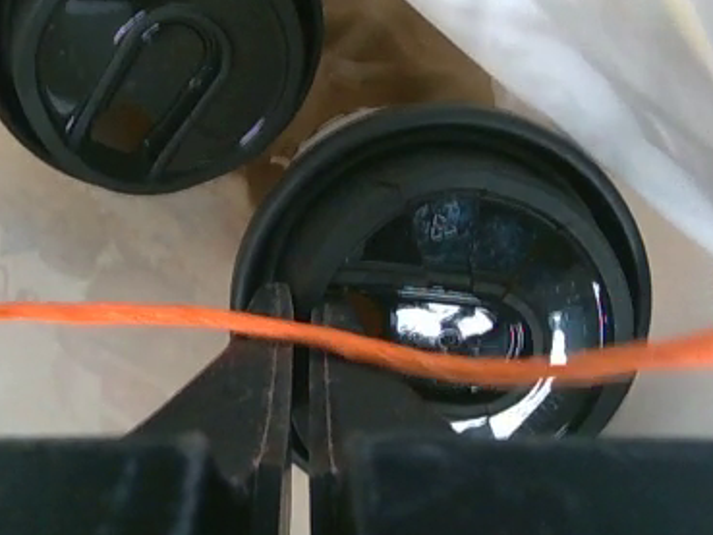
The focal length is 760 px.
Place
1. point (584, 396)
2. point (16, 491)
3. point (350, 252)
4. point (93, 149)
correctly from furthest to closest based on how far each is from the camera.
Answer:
1. point (93, 149)
2. point (584, 396)
3. point (350, 252)
4. point (16, 491)

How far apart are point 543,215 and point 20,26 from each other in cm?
11.6

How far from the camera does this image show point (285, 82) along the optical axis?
0.188m

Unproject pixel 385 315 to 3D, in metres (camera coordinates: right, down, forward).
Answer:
(0.005, 0.009, 0.147)

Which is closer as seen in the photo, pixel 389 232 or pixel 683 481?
pixel 683 481

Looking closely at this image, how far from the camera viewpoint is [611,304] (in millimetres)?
149

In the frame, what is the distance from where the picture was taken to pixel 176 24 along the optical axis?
16.7cm

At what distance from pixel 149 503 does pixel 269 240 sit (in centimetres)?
11.1

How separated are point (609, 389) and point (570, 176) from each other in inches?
1.71

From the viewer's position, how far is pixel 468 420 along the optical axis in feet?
0.508

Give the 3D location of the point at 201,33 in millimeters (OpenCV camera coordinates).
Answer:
(-36, -54, 171)

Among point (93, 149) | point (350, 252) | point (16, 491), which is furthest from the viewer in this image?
point (93, 149)

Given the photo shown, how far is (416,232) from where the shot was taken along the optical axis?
142 millimetres

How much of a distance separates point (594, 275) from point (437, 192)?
0.036m

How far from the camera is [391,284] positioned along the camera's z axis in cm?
14.4

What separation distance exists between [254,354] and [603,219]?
3.26 inches

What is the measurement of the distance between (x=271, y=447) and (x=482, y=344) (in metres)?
0.086

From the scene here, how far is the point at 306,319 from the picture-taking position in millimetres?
132

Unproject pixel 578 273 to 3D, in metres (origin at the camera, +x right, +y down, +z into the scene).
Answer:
(0.042, 0.001, 0.147)

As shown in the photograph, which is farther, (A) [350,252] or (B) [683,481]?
(A) [350,252]

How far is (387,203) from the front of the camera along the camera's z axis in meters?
0.135

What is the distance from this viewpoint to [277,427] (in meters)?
0.080

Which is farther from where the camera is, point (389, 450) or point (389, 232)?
point (389, 232)
